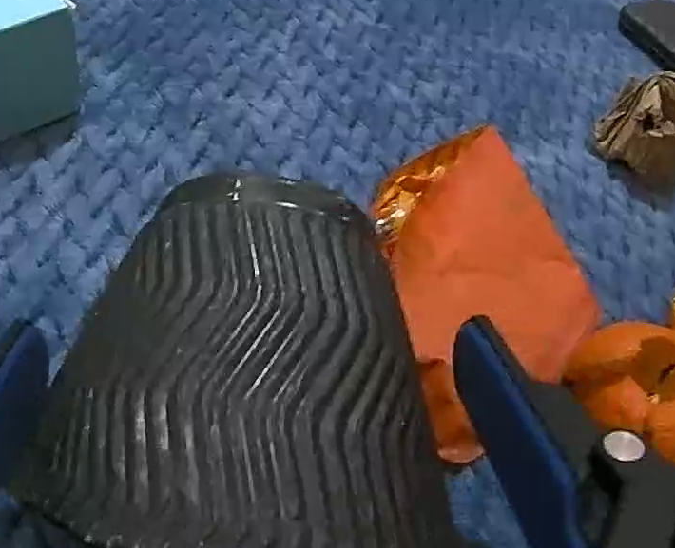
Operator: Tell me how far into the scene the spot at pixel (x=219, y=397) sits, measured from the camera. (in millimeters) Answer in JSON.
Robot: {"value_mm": 88}
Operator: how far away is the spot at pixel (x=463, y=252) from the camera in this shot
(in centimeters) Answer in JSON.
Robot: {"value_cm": 16.1}
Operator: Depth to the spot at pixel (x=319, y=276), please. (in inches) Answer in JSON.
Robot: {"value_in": 4.1}
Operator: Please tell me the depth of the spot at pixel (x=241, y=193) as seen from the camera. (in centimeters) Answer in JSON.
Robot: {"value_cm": 11.2}
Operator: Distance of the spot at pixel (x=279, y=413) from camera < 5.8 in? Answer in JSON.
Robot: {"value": true}
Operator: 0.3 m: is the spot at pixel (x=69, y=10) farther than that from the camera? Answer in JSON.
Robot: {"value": false}
